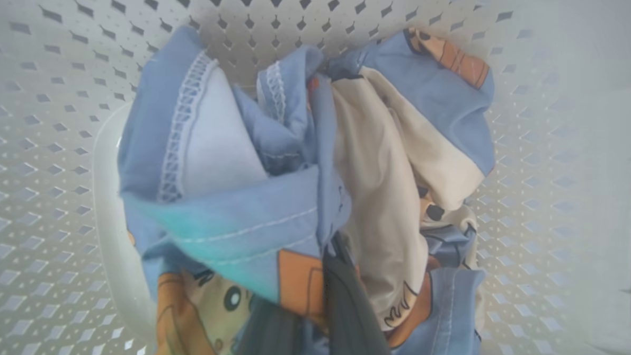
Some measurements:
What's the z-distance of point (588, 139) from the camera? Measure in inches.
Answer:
4 inches.
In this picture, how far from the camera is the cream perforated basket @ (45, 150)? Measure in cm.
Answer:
11 centimetres.
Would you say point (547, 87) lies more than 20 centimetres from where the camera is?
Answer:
Nope.
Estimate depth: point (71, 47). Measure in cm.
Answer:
9 centimetres.
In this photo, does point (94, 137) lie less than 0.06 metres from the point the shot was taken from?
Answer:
Nope.
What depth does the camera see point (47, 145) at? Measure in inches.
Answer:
5 inches.
